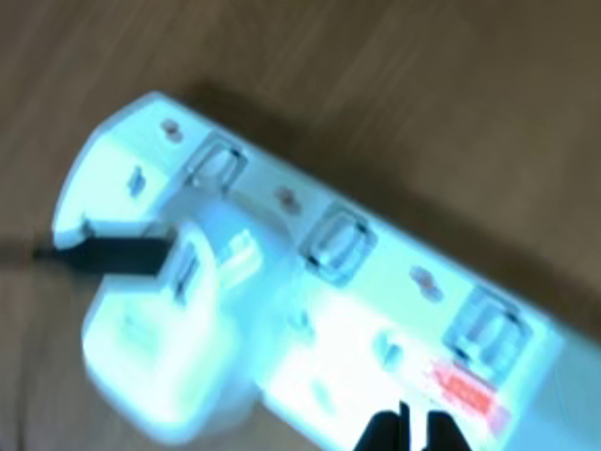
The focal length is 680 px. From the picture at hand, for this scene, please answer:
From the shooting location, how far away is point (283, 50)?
251 millimetres

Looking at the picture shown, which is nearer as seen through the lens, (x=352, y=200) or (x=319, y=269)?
(x=319, y=269)

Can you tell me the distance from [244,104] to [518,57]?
0.103 meters

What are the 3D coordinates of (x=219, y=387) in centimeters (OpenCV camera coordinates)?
(-2.1, 4.5, 19.6)

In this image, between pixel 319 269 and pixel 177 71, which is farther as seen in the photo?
pixel 177 71

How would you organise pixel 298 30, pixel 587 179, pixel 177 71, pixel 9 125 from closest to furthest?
pixel 587 179
pixel 298 30
pixel 177 71
pixel 9 125

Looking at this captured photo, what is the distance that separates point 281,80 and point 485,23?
0.077 meters

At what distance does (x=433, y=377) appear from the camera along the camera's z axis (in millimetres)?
188

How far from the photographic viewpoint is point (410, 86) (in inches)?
8.90

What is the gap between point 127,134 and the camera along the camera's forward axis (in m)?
0.250

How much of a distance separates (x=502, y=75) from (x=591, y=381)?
9.9 centimetres

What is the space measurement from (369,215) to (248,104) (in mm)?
73

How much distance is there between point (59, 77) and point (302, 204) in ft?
0.468

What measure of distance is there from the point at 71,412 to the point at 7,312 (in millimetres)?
53

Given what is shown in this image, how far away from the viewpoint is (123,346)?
0.200m

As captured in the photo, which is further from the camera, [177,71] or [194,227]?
[177,71]

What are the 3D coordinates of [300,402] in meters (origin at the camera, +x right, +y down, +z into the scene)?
(0.001, 0.053, 0.209)

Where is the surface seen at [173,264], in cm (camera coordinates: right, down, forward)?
(-3.3, 1.0, 19.0)

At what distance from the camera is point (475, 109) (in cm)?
21.4

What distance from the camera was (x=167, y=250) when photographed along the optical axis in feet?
0.628

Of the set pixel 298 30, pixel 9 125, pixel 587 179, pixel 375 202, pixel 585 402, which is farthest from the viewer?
pixel 9 125

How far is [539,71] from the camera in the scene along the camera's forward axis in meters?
0.205

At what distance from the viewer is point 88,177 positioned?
0.254m
